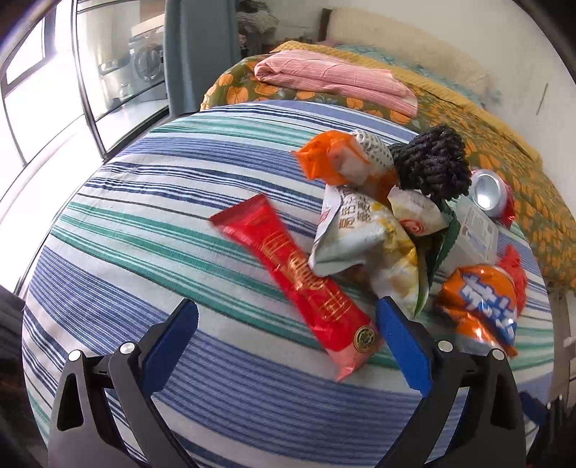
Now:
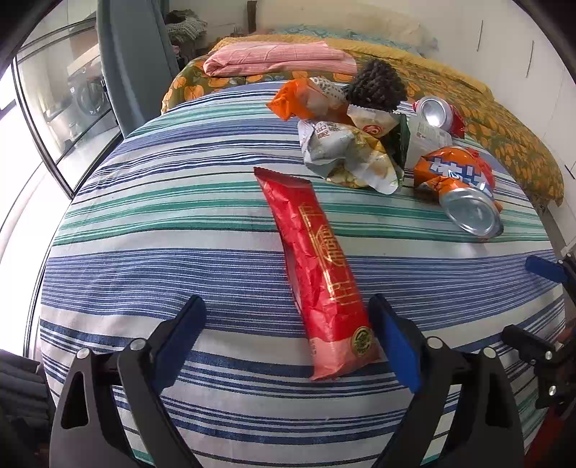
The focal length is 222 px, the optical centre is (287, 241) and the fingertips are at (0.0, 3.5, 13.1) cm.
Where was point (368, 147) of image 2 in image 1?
[398, 253]
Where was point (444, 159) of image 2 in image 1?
[481, 280]
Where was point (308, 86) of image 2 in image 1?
[347, 147]
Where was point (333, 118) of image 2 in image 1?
[371, 188]
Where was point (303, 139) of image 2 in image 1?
[326, 208]
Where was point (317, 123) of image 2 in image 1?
[347, 195]
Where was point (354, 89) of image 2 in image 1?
[406, 158]
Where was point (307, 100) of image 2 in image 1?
[341, 164]
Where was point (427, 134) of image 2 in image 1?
[474, 230]
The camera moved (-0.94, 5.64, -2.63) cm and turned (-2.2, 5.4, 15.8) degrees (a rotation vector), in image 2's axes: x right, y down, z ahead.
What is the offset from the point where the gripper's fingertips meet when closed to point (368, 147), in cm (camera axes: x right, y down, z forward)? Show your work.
Same point in image 1: (398, 253)
Lens distortion: too large to triangulate
Estimated depth ≈ 14.6 cm
Right of the camera ≈ 6.0 cm
Down from the camera ≈ -7.0 cm
Offset = (right, down, depth) - fingertips = (6.0, -7.0, 14.6) - (0.0, 3.5, 13.1) = (6.0, -10.5, 1.5) cm
Would the fingertips close on that exact spot? no
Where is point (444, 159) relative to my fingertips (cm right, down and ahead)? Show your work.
Same point in image 1: (481, 280)
Lens distortion: too large to triangulate
Estimated depth ≈ 14.4 cm
Right of the camera ≈ 13.4 cm
Down from the camera ≈ -7.0 cm
Offset = (right, down, depth) - fingertips = (13.4, -7.0, 14.4) - (0.0, 3.5, 13.1) = (13.4, -10.5, 1.3) cm
Would the fingertips close on that exact spot? no
